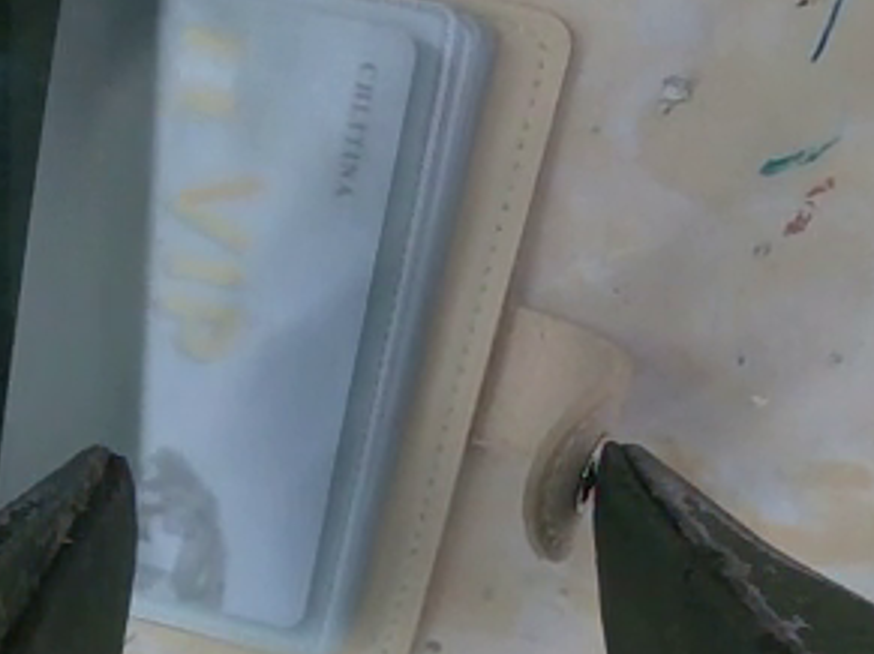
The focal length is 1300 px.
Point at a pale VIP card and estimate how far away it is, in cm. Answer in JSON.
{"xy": [286, 88], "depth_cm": 17.1}
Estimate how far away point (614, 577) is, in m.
0.14
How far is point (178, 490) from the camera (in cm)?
18.4
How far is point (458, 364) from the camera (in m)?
0.19
